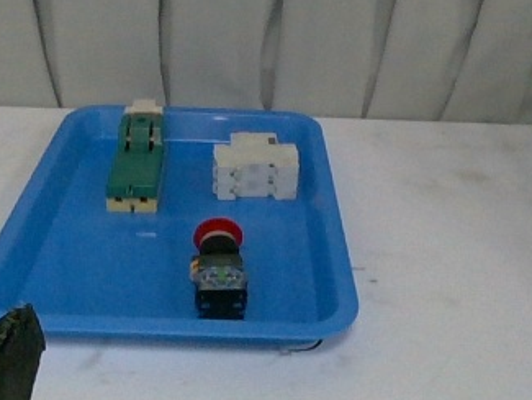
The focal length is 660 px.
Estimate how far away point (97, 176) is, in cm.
62.3
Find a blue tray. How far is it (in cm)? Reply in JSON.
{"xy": [64, 266], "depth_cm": 50.6}
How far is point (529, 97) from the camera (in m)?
0.725
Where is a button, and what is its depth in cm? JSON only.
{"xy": [218, 266], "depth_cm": 46.2}
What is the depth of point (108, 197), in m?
0.560
